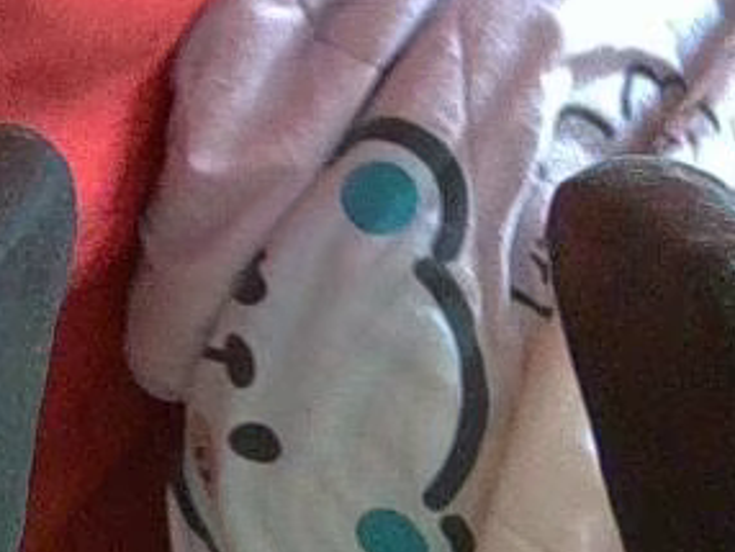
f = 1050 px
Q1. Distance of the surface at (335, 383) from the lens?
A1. about 38.8 cm

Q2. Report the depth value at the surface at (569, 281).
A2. about 10.9 cm

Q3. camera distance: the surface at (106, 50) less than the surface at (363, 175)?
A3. yep

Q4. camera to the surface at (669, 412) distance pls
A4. about 8.6 cm

